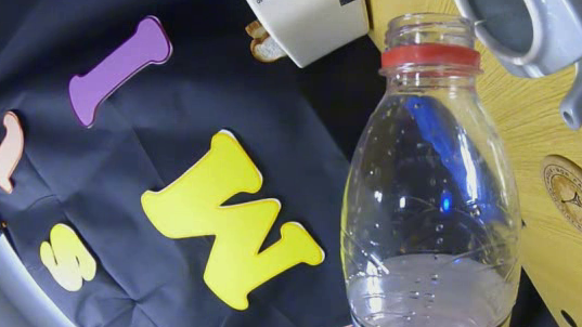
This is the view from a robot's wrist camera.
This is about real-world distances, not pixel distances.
Going straight from the point at [535, 132] to the point at [378, 166] covers 24.2 cm.
Measured from the camera, the farther of the point at [456, 76] and the point at [535, 132] is the point at [535, 132].
From where the picture was taken, the point at [378, 166] is about 9.4 cm away.
The vector from the point at [438, 238] to the point at [349, 207] has a length of 3.0 cm.
Taking depth into account, the point at [424, 68] and the point at [456, 76] are 1.0 cm apart.
The camera depth at the point at [424, 68] is 9.1 cm.
Between the point at [349, 207] and the point at [438, 238], the one that lies farther from the camera is the point at [349, 207].
The point at [444, 198] has a depth from the camera of 8.3 cm.
